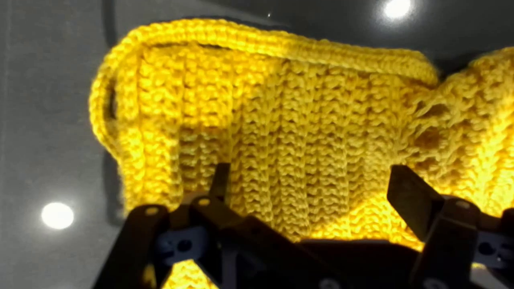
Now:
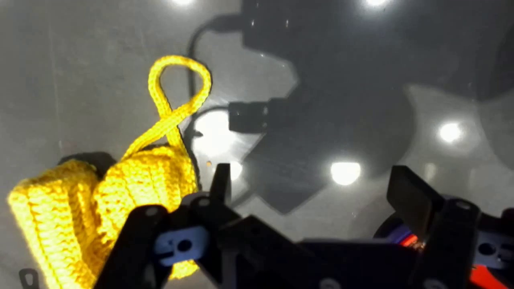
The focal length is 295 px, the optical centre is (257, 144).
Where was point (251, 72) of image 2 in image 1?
hidden
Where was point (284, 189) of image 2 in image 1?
out of view
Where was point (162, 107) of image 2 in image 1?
hidden
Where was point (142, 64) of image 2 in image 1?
hidden
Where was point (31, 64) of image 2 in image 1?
out of view
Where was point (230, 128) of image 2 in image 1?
out of view
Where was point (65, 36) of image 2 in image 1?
[27, 146]
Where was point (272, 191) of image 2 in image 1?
out of view
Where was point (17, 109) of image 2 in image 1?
out of view
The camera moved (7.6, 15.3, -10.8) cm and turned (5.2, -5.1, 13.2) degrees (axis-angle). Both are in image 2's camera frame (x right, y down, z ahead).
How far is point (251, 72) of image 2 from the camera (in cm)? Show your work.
Match in image 1: hidden, so can't triangulate
Depth by eye: about 30.5 cm
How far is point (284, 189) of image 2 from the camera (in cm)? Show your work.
Match in image 1: out of view, so can't triangulate
Depth by eye: about 32.9 cm
